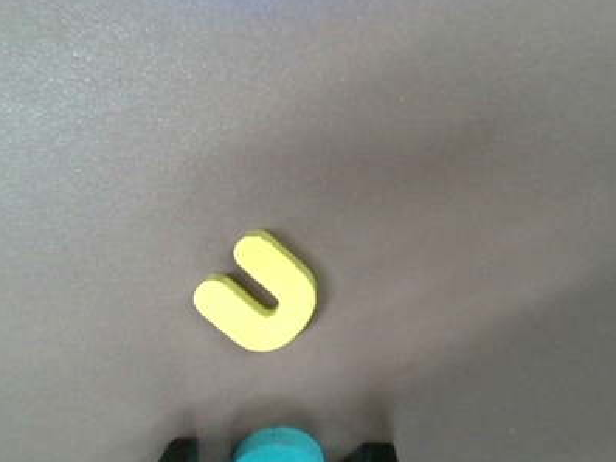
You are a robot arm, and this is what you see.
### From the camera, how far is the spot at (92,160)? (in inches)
approximately 6 in

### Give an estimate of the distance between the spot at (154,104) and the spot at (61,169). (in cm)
approximately 3 cm

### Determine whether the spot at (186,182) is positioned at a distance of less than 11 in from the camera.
yes

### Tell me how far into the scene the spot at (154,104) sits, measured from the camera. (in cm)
approximately 14 cm

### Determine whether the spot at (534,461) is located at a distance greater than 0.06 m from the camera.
yes

